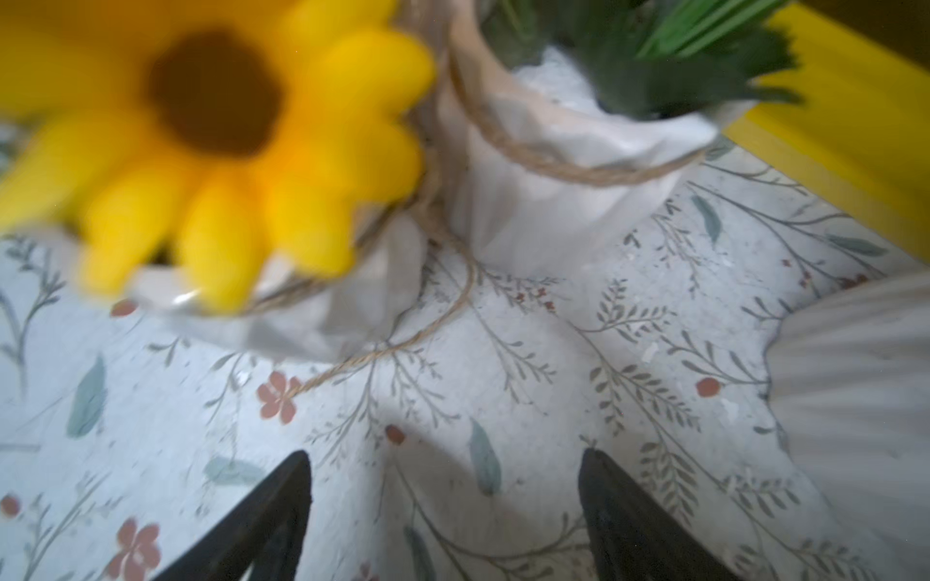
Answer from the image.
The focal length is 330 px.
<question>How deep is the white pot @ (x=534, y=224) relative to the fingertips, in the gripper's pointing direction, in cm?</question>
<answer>about 4.4 centimetres</answer>
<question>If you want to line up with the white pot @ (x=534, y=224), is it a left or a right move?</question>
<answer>right</answer>
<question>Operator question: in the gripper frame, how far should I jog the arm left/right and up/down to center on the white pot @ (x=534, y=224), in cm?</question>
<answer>2.6 centimetres to the right, 5.6 centimetres up</answer>
